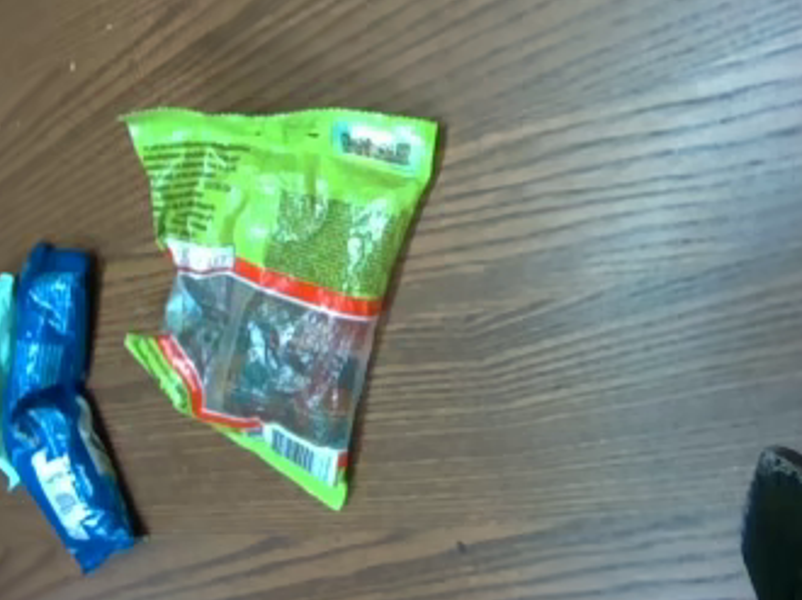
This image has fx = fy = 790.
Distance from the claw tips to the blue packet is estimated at 40.4 centimeters.
